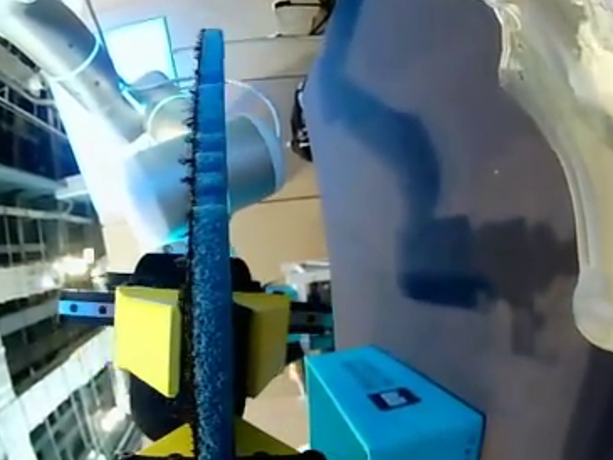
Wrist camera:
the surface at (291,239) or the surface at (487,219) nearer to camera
The surface at (487,219), by the look of it.
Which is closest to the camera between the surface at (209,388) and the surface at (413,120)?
The surface at (209,388) is closer.
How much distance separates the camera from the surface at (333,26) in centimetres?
Its depth is about 62.7 cm.
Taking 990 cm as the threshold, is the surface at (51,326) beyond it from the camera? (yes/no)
no
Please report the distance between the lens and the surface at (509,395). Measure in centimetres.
Looks like 27.9 cm.
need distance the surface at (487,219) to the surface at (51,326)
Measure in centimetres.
Somewhere around 663.0 cm.
